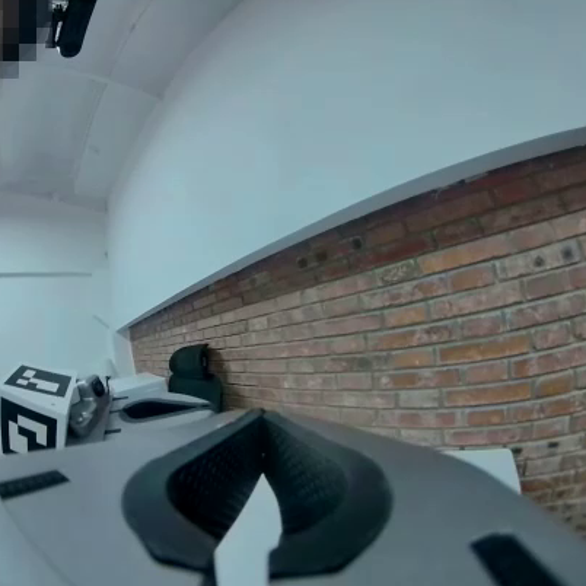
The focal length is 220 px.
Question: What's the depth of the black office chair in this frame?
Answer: approximately 98.3 cm

